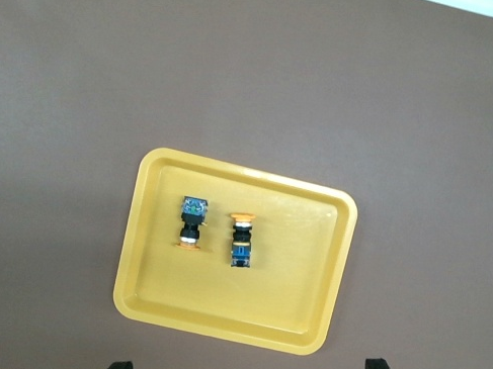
For this image, determine the depth of the yellow tray located at x=152, y=283. Report lengths in cm. A rough figure will do. Answer in JSON.
Answer:
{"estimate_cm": 62}
Please check if the yellow tray located at x=152, y=283's width goes beyond 13 cm. Answer in JSON.
Answer:
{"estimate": true}
